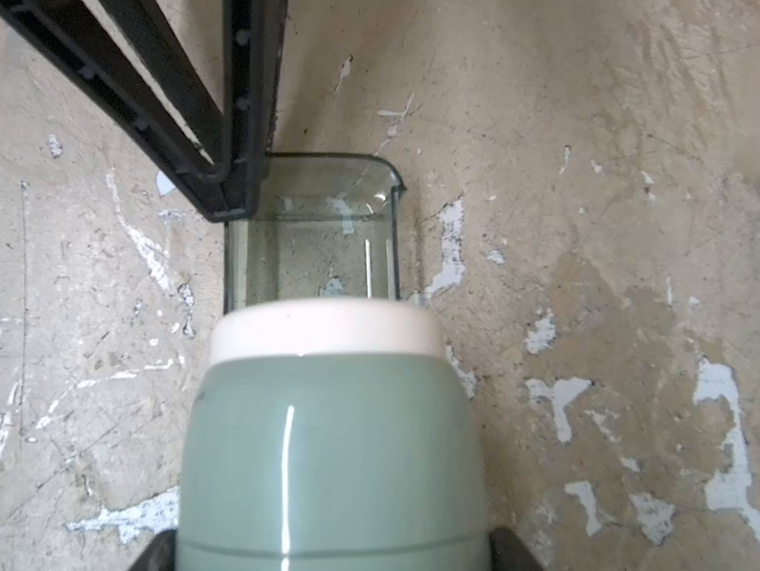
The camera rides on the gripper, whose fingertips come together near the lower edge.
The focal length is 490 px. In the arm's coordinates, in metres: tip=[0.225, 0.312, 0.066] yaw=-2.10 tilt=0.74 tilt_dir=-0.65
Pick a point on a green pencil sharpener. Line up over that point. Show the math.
Green pencil sharpener: pixel (333, 447)
Spot straight below the gripper: (332, 558)
Gap right in the picture ≈ -0.003 m
Gap up in the picture ≈ 0.020 m
Picture right, in the arm's axes = (cos(yaw), sin(yaw)) = (cos(-2.10), sin(-2.10)) = (-0.505, -0.863)
Picture up, in the arm's axes = (-sin(yaw), cos(yaw)) = (0.863, -0.505)
Move = gap right × picture right + gap up × picture up = -0.003 × (-0.505, -0.863) + 0.020 × (0.863, -0.505) = (0.019, -0.008) m
Target = tip + move = (0.225, 0.312) + (0.019, -0.008) = (0.244, 0.304) m
Length of the move = √(0.019² + (-0.008)²) = 0.021 m
Lined up before the move (within 0.02 m)? 0.021 ≥ 0.02, so no
